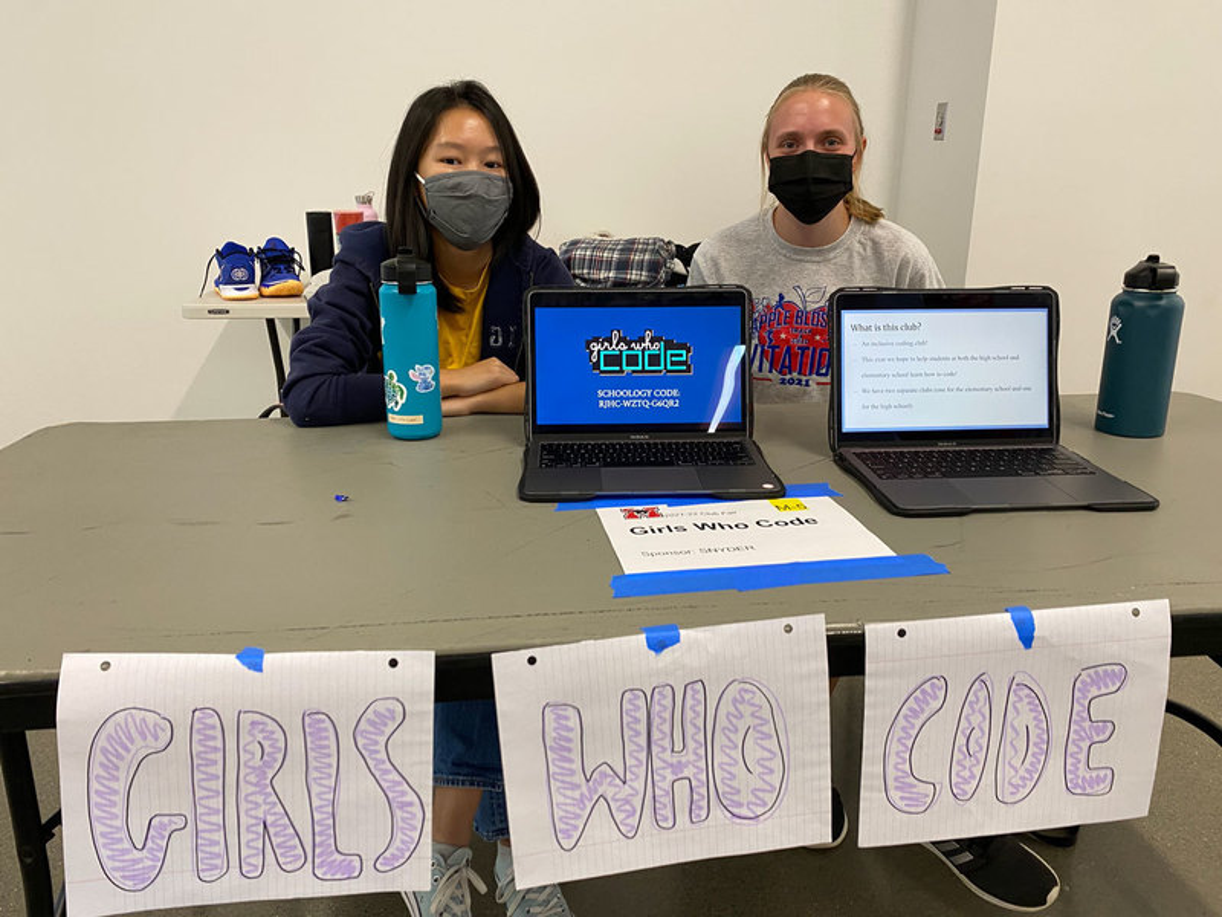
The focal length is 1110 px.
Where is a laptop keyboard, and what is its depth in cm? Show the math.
Location: (969, 462)
Edge pixels: (856, 453), (1091, 471)
Span in the image = √((1091 - 856)² + (471 - 453)²) = 236 px
Physical span ≈ 27.6 cm
Distance = focal length · physical span / span in the image = 1110 · 27.6 / 236 = 129.8 cm
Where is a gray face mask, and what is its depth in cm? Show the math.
Location: (466, 205)
Edge pixels: (428, 202), (507, 210)
Span in the image = √((507 - 428)² + (210 - 202)²) = 79 px
Physical span ≈ 11.4 cm
Distance = focal length · physical span / span in the image = 1110 · 11.4 / 79 = 160.2 cm
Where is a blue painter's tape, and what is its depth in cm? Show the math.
Location: (770, 573)
Edge pixels: (611, 586), (941, 564)
Span in the image = √((941 - 611)² + (586 - 564)²) = 331 px
Physical span ≈ 31.3 cm
Distance = focal length · physical span / span in the image = 1110 · 31.3 / 331 = 105.0 cm
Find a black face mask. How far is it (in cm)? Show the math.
Location: (810, 182)
Edge pixels: (769, 187), (851, 179)
Span in the image = √((851 - 769)² + (187 - 179)²) = 82 px
Physical span ≈ 12.6 cm
Distance = focal length · physical span / span in the image = 1110 · 12.6 / 82 = 170.6 cm
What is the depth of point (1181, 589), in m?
1.020
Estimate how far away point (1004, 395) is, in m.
1.346
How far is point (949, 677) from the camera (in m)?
0.999
